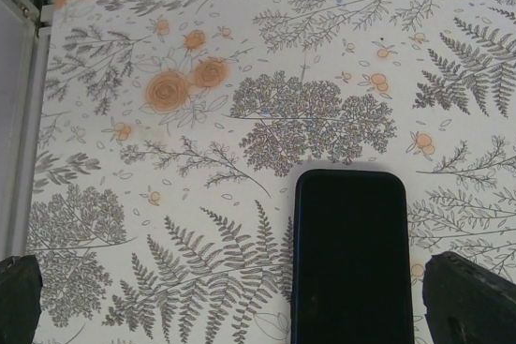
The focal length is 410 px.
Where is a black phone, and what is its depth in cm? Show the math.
Pixel: (351, 276)
Edges: (294, 262), (408, 262)
Span in pixels = 408 − 294 = 114 px
Real span ≈ 7.5 cm
Distance from the camera = focal length × real span / span in pixels = 410 × 7.5 / 114 = 27.0 cm
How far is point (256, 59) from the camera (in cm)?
35.3
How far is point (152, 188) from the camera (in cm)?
32.8
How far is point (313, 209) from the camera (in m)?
0.285
